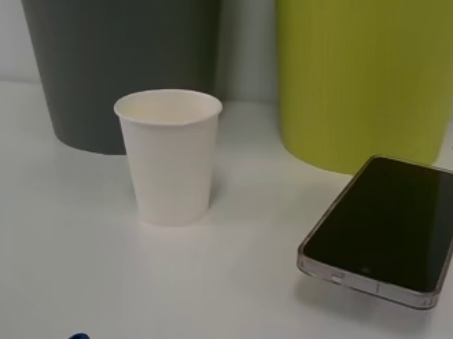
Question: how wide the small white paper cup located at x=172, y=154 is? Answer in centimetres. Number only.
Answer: 6.0

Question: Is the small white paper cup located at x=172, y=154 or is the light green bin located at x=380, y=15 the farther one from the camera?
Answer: light green bin

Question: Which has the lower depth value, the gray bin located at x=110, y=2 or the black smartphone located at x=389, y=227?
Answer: black smartphone

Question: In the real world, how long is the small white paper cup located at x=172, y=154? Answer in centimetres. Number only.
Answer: 10.0

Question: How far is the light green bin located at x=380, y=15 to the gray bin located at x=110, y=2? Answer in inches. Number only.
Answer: 8.2

